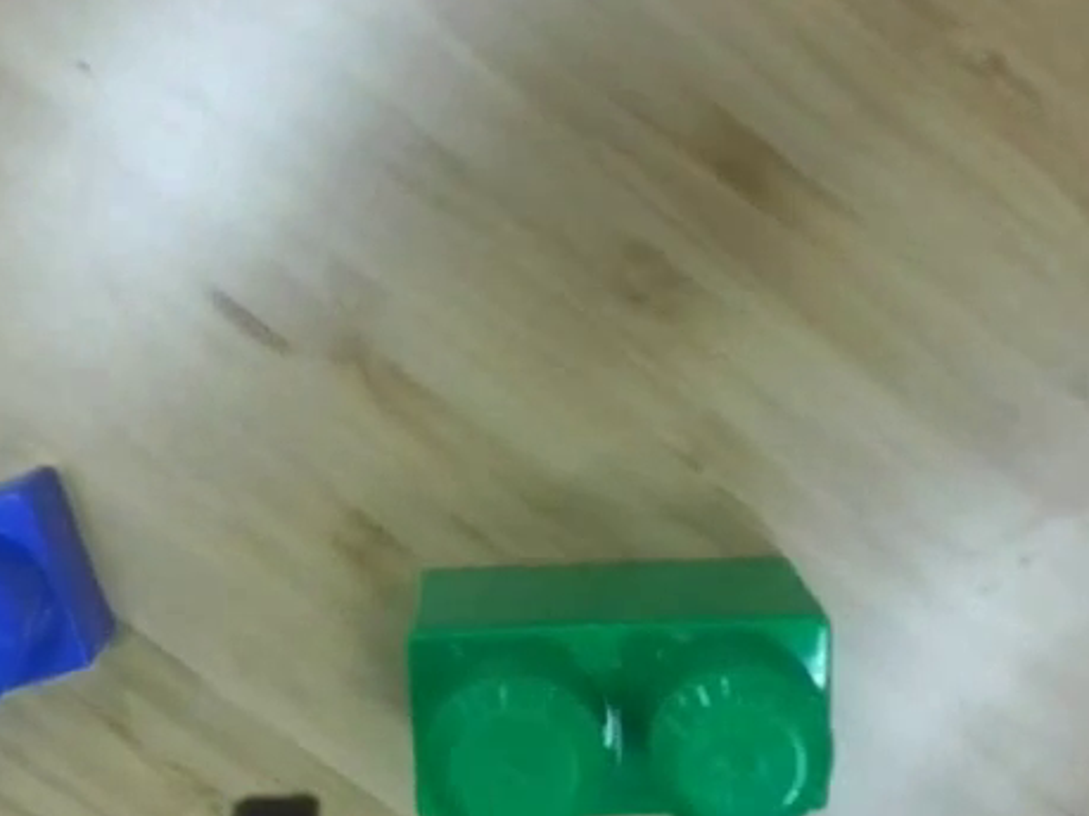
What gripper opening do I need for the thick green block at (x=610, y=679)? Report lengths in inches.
2.3in.
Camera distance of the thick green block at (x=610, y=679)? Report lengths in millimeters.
258mm.
